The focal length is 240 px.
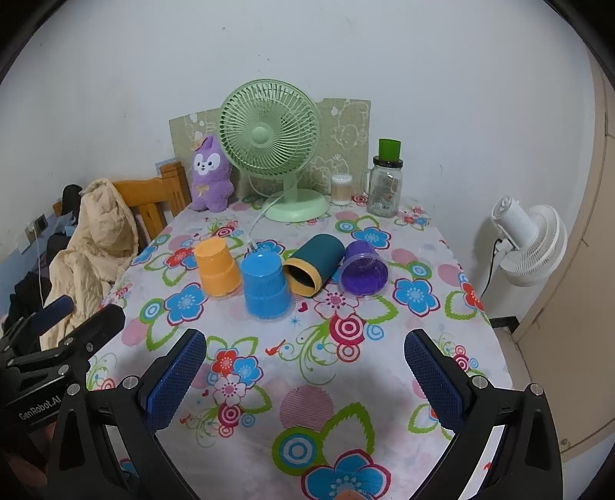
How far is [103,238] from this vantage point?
56.4cm

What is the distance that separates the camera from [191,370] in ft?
0.294

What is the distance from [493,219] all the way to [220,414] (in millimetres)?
780

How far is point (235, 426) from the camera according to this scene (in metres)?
0.203

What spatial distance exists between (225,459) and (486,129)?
92.8cm

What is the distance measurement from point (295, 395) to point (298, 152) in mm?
404

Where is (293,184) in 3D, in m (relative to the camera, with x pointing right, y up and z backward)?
(-0.029, 0.192, -0.555)

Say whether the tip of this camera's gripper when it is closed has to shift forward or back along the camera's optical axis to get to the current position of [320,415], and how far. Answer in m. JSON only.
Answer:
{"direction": "forward", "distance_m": 0.085}

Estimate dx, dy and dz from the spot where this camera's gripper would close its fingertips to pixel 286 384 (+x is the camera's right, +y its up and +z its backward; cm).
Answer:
(-2.3, -10.2, -11.8)

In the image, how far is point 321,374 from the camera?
0.836 feet

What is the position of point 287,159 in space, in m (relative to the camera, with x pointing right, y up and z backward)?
(-0.035, 0.200, -0.427)

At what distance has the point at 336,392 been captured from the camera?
0.236 m

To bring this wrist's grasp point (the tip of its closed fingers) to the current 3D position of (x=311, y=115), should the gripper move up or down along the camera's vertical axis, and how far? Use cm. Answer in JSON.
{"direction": "up", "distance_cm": 30.7}

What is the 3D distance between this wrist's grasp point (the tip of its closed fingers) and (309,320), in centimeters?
19.5

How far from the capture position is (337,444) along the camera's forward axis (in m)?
0.187

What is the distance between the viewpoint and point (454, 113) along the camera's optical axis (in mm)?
472

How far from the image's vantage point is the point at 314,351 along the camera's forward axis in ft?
0.922

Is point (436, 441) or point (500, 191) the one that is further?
point (500, 191)

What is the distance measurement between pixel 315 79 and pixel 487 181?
616 millimetres

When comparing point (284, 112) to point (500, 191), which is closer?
point (284, 112)

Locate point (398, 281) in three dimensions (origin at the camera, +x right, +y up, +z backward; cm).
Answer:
(15.4, -3.0, -37.1)

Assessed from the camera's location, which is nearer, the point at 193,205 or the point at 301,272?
the point at 301,272

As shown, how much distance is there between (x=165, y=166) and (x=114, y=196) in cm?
27.8

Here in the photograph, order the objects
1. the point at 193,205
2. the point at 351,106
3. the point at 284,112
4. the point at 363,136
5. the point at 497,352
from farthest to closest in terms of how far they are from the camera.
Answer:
the point at 193,205, the point at 363,136, the point at 351,106, the point at 284,112, the point at 497,352

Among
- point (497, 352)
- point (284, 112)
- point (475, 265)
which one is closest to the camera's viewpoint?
point (497, 352)

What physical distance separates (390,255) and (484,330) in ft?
0.737

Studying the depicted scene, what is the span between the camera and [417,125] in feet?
1.704
